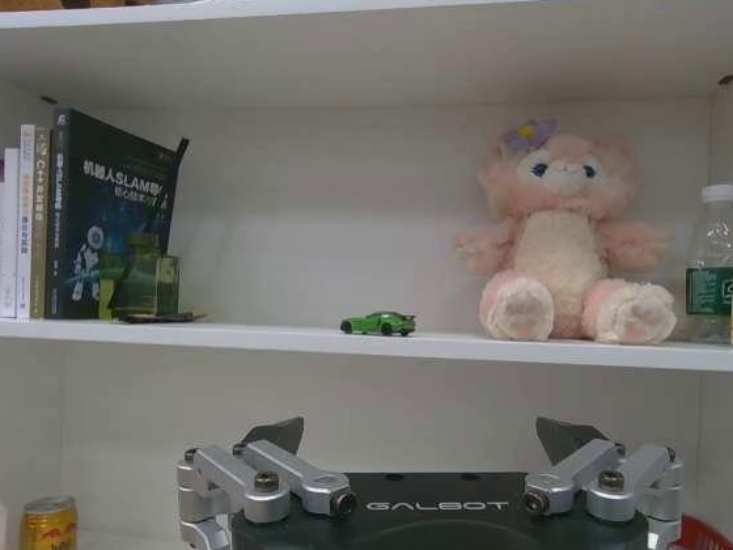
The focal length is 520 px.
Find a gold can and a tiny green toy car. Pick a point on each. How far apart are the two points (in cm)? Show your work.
Gold can: pixel (47, 536), depth: about 66.9 cm
Tiny green toy car: pixel (377, 324), depth: about 51.9 cm
Difference across the image: about 51.8 cm
Depth difference = 66.9 - 51.9 = 15.0 cm
Straight-line distance = sqrt(difference across the image^2 + depth difference^2) = sqrt(51.8^2 + 15.0^2) = 53.9 cm
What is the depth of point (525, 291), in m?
0.495
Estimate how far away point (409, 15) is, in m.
0.512
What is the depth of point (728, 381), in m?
0.610
